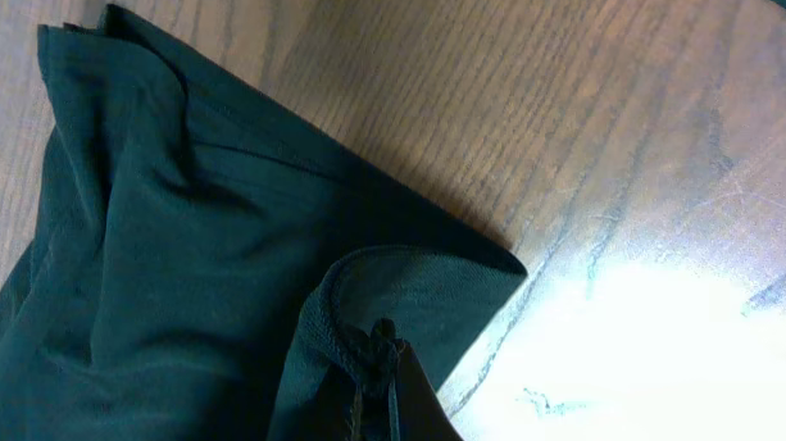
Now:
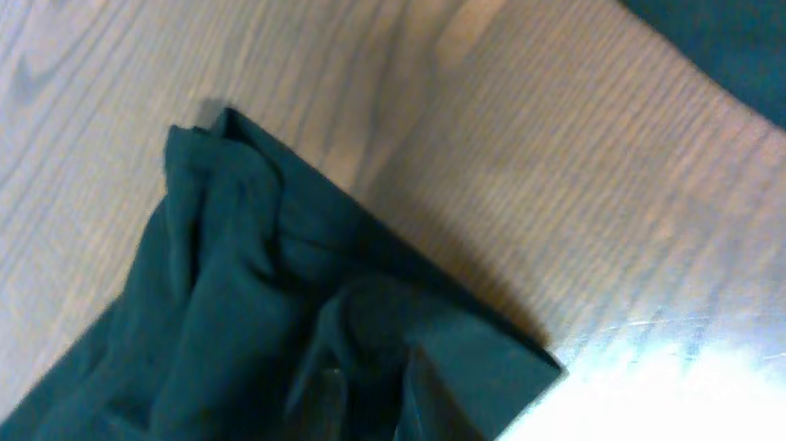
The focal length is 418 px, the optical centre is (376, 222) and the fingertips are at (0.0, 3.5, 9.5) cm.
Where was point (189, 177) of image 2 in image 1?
[73, 85]
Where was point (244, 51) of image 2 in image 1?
out of view
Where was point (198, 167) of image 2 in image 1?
[82, 72]
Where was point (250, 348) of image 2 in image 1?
[179, 266]
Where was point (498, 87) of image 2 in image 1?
out of view
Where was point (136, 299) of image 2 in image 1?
[48, 230]
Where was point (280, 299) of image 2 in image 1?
[202, 212]
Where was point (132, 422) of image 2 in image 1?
[74, 358]
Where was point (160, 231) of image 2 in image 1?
[57, 152]
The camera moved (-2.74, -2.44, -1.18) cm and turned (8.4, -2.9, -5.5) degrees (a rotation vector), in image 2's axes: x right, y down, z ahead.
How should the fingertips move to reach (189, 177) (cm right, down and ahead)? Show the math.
In image 1: (73, 85)
Lens distortion: small
Without the rotation = (73, 85) rotated by (-8.4, 2.9, 5.5) degrees = (126, 128)
Disparity in x = 126 - 189 = -63 px
Pixels from centre = 126 - 376 = -250 px
Depth = (focal length * move right - pixels from centre * move ahead) / disparity = (418 * (-2.74) - (-250) * (-1.18)) / (-63) = (-1145.32 - 295) / (-63) = -1440.32 / (-63) = 22.9 cm
Right of the camera ≈ -10.4 cm
Down from the camera ≈ -2.5 cm
From the fingertips = (right, down, depth) - fingertips = (-10.4, -2.5, 22.9) - (0.0, 3.5, 9.5) = (-10.4, -6.0, 13.4) cm
Is that point where the fingertips would close? no
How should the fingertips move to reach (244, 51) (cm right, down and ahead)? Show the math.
In image 1: out of view, so can't triangulate
Depth by eye ≈ 24.7 cm
Right of the camera = (x - centre x) * depth / focal length = (244 - 376) * 24.7 / 418 = -7.8 cm
Down from the camera = (y - centre y) * depth / focal length = (51 - 222) * 24.7 / 418 = -10.1 cm
From the fingertips = (right, down, depth) - fingertips = (-7.8, -10.1, 24.7) - (0.0, 3.5, 9.5) = (-7.8, -13.6, 15.2) cm
Is that point where the fingertips would close? no
